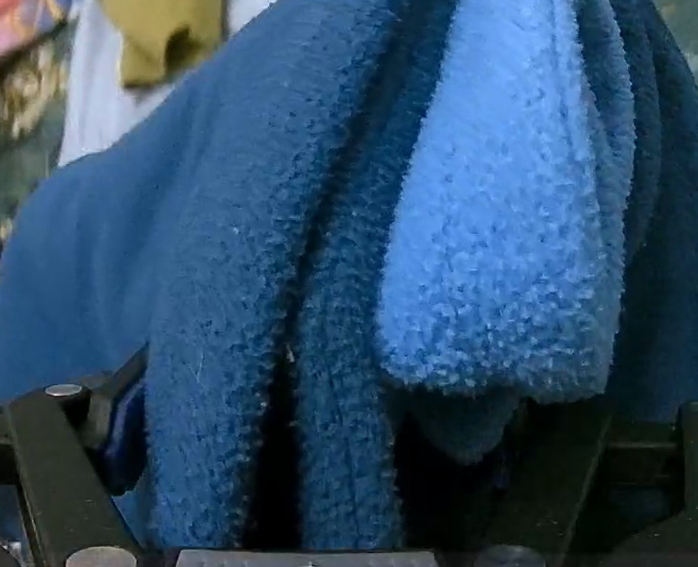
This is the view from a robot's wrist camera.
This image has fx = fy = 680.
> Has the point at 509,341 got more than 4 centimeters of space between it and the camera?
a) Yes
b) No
a
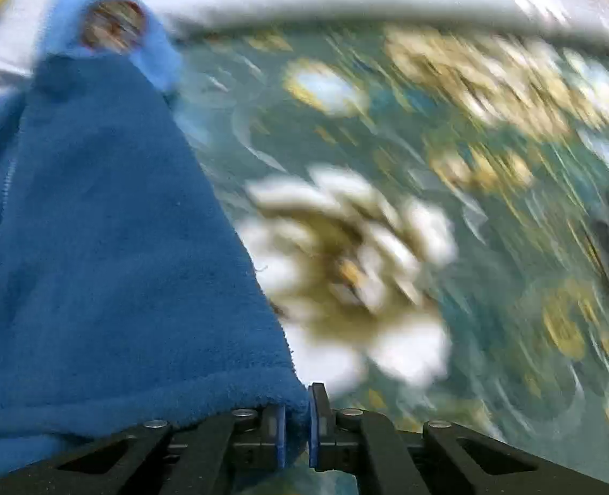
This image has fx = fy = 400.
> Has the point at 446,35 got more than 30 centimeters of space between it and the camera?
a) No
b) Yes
b
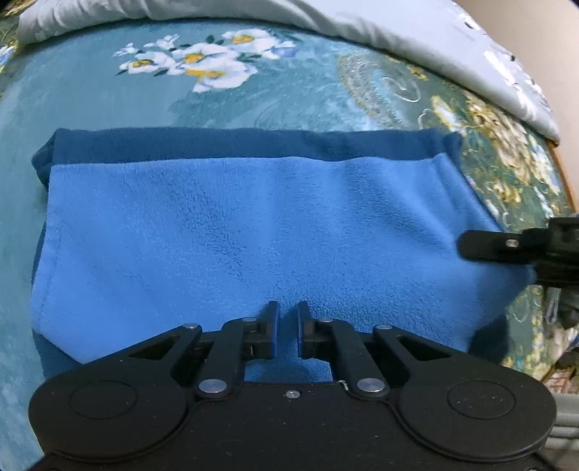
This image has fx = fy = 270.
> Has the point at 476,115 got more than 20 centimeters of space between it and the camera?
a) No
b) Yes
b
